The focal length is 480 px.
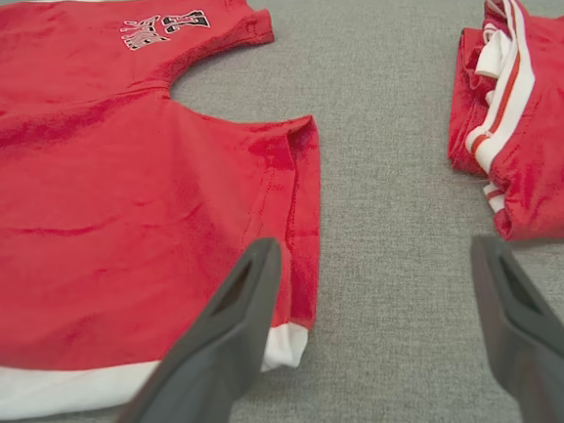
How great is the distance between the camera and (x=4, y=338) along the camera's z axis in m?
0.198

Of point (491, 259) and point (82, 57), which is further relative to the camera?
point (82, 57)

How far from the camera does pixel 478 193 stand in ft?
0.689

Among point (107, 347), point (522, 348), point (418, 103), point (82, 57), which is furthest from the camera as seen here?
point (82, 57)

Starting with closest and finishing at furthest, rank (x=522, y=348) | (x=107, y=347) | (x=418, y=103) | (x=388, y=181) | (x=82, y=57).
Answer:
(x=522, y=348)
(x=107, y=347)
(x=388, y=181)
(x=418, y=103)
(x=82, y=57)

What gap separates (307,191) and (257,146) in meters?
0.039

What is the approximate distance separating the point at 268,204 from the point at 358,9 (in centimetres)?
22.6

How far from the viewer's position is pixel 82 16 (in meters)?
0.380

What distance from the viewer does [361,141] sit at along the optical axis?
0.248 m

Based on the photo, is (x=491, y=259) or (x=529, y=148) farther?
(x=529, y=148)

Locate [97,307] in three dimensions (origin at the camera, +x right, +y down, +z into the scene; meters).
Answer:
(-0.072, 0.038, 0.204)

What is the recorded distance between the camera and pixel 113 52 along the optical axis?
346mm

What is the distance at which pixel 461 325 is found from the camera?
0.173m

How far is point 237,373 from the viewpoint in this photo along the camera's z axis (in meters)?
0.083

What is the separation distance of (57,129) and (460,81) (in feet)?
0.733

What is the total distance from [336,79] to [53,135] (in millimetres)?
160

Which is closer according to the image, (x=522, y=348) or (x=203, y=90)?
(x=522, y=348)

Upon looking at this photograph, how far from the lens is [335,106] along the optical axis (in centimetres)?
27.2

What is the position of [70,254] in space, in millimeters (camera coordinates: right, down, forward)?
(-92, 19, 228)

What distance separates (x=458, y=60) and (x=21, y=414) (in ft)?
0.907

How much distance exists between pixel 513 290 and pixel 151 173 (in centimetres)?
20.1

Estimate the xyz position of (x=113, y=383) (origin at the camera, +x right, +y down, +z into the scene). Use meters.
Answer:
(-0.060, 0.062, 0.185)

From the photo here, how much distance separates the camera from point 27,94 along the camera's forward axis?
31.1 centimetres
